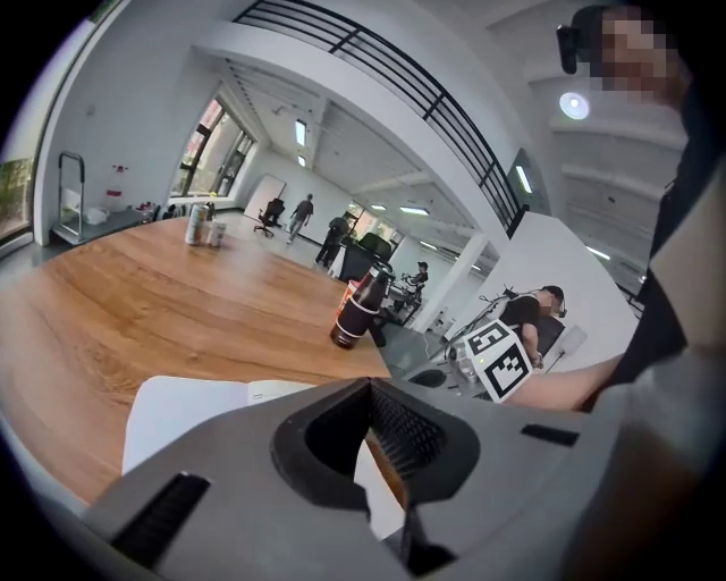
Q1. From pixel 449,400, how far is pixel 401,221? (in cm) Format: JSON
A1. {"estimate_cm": 498}

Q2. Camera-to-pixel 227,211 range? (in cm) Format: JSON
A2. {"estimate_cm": 392}

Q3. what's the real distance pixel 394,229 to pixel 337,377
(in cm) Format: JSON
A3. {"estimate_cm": 472}

